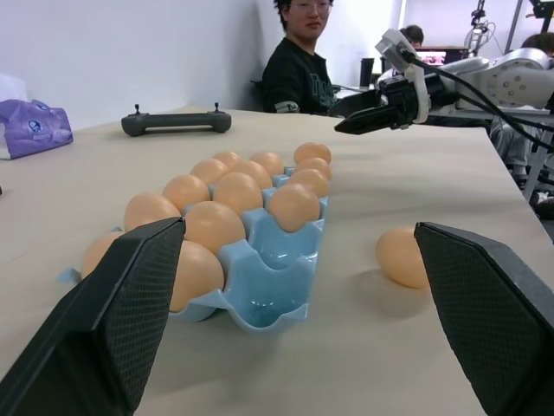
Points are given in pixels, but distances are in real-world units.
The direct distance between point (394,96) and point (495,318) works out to thirty-seven centimetres.
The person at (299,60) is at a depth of one hundred eighteen centimetres.
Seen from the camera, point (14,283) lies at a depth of twenty-three centimetres.
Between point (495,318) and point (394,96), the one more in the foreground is point (495,318).
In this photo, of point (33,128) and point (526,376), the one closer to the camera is point (526,376).
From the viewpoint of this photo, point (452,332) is eight centimetres away.
